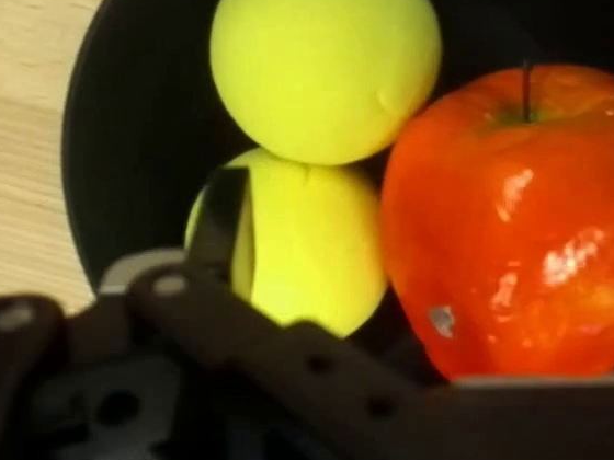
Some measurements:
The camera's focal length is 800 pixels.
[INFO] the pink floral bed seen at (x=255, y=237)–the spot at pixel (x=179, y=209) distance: no pink floral bed visible
